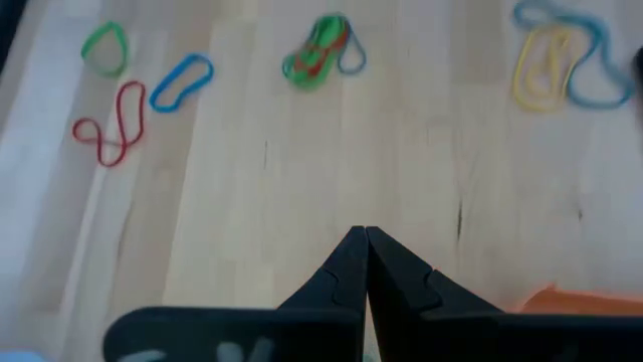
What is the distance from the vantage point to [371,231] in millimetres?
102

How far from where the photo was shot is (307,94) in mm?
303

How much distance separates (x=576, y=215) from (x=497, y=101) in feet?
0.36

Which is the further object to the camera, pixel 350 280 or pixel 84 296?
pixel 84 296

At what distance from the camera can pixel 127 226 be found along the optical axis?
29.2 cm

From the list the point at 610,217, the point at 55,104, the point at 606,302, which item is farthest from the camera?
the point at 55,104

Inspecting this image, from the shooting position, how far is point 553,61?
11.02 inches

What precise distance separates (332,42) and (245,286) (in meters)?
0.23

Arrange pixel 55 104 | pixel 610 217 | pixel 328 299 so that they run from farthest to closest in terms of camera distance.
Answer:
pixel 55 104
pixel 610 217
pixel 328 299

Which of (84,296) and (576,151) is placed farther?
(84,296)

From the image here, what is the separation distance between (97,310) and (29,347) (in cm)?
6.4

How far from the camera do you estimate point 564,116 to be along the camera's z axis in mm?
267

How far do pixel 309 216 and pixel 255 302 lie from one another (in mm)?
81

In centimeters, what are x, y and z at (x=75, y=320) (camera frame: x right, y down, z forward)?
(-21.3, 11.6, 27.5)

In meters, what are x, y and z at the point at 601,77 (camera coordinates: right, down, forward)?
(0.233, -0.090, 0.271)

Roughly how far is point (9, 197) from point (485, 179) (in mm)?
443

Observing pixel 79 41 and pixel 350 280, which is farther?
pixel 79 41

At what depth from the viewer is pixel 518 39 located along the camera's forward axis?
29.0 cm

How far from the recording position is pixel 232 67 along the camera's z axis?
0.32 metres

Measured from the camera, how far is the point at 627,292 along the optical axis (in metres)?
0.23

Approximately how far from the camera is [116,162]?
309mm

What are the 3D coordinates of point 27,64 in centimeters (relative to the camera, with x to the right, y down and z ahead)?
(-32.9, -13.2, 35.7)

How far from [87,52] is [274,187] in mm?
268
